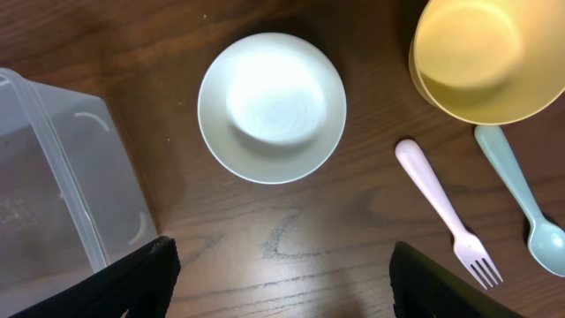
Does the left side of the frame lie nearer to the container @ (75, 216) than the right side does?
Yes.

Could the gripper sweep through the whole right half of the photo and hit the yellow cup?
Yes.

